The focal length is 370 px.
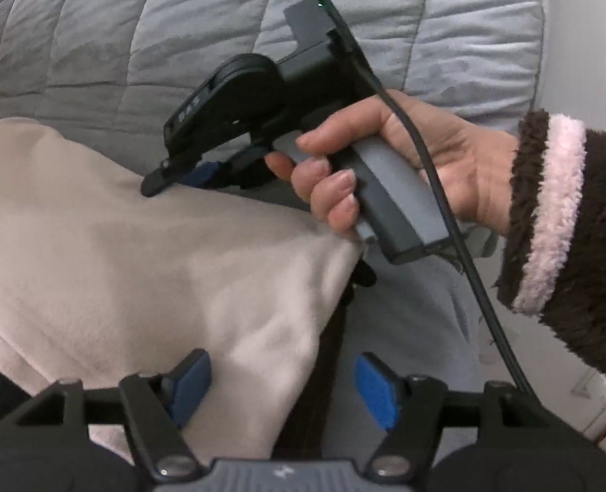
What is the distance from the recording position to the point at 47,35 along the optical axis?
0.325 metres

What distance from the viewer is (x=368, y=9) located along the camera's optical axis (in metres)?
0.273

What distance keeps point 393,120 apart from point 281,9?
197mm

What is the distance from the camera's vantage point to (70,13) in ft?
1.028

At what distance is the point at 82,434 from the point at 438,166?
183 millimetres

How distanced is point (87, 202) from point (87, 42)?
0.260 meters

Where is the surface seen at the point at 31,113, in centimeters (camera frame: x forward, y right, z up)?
(35.0, -33.9, 17.7)

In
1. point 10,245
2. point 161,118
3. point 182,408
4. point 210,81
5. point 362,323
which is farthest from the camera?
point 161,118

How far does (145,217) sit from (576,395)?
2.845ft

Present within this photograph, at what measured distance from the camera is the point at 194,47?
304 mm

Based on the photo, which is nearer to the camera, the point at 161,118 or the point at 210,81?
the point at 210,81

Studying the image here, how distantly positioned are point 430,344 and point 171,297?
0.603 feet

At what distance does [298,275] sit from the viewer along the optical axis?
7.33 inches

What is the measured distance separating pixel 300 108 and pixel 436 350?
0.189m

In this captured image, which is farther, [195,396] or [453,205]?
[453,205]

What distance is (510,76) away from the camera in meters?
0.268

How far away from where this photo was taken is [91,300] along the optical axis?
134 mm

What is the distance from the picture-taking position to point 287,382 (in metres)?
0.135

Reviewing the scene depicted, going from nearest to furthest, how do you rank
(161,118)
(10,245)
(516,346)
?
(10,245) → (161,118) → (516,346)

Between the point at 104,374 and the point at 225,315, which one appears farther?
the point at 225,315

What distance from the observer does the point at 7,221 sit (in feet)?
0.519

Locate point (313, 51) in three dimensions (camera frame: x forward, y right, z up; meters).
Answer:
(0.185, 0.007, 0.109)

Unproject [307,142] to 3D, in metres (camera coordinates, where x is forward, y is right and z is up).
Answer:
(0.186, 0.003, 0.054)
